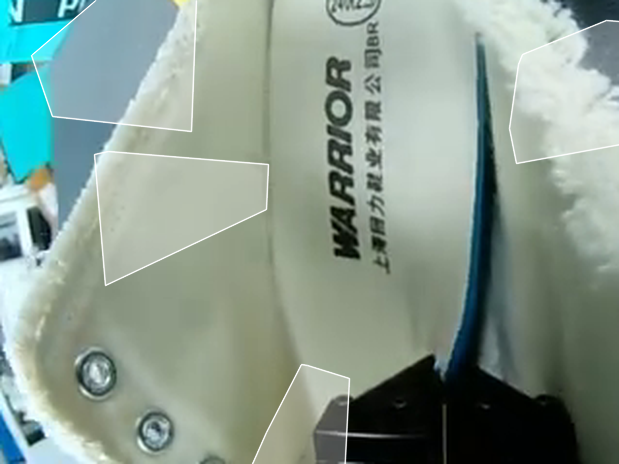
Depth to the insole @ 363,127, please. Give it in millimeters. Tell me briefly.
I'd estimate 87 mm.
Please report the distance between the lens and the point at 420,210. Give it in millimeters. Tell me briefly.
I'd say 85 mm.
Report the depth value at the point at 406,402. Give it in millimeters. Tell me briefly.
About 82 mm.
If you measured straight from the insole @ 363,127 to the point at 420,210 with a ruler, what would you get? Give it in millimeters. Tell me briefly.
It comes to 22 mm.
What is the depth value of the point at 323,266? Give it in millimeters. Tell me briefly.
It's about 102 mm away.
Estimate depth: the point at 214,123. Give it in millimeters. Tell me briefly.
It's about 91 mm away.
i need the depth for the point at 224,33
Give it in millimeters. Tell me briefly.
About 85 mm from the camera.
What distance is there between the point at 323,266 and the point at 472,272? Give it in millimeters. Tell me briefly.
That's roughly 37 mm.
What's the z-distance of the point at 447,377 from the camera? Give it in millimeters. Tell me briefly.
Around 91 mm.
